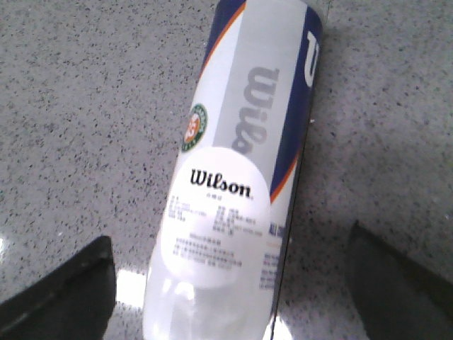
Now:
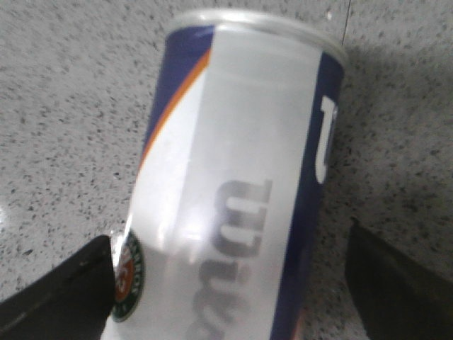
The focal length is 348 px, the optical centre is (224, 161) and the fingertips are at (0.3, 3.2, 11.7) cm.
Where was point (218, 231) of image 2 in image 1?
[249, 92]
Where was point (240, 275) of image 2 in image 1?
[261, 116]
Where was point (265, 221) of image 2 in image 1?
[275, 90]
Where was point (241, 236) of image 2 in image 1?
[262, 96]
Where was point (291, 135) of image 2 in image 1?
[290, 47]
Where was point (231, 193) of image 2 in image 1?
[257, 73]
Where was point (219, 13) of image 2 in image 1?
out of view
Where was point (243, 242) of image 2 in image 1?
[263, 99]
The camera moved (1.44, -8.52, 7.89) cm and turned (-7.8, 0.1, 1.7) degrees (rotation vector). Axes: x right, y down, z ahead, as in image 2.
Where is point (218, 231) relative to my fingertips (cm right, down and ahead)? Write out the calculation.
In image 1: (249, 92)
Lens distortion: small
With the camera's turn undone = (249, 92) rotated by (7.8, -0.1, -1.7) degrees = (246, 40)
Disparity in y = 40 - 231 = -191 px
Pixels from centre = 40 - 161 = -121 px
Depth = (focal length * move down - pixels from centre * move ahead) / disparity = (348 * (-8.52) - (-121) * 7.89) / (-191) = (-2964.96 - (-954.69)) / (-191) = -2010.27 / (-191) = 10.5 cm
Right of the camera = (x - centre x) * depth / focal length = (218 - 224) * 10.5 / 348 = -0.2 cm
Down from the camera = (y - centre y) * depth / focal length = (231 - 161) * 10.5 / 348 = 2.1 cm
Offset = (right, down, depth) - fingertips = (-0.2, 2.1, 10.5) - (0.3, 3.2, 11.7) = (-0.5, -1.1, -1.2) cm
Is that point where the fingertips would close? maybe
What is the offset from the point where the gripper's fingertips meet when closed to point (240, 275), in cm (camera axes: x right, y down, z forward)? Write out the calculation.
In image 1: (261, 116)
Lens distortion: small
With the camera's turn undone = (261, 116) rotated by (7.8, -0.1, -1.7) degrees = (259, 66)
Disparity in y = 66 - 275 = -209 px
Pixels from centre = 66 - 161 = -95 px
Depth = (focal length * move down - pixels from centre * move ahead) / disparity = (348 * (-8.52) - (-95) * 7.89) / (-209) = (-2964.96 - (-749.55)) / (-209) = -2215.41 / (-209) = 10.6 cm
Right of the camera = (x - centre x) * depth / focal length = (240 - 224) * 10.6 / 348 = 0.5 cm
Down from the camera = (y - centre y) * depth / focal length = (275 - 161) * 10.6 / 348 = 3.5 cm
Offset = (right, down, depth) - fingertips = (0.5, 3.5, 10.6) - (0.3, 3.2, 11.7) = (0.2, 0.3, -1.1) cm
Is that point where the fingertips would close? yes
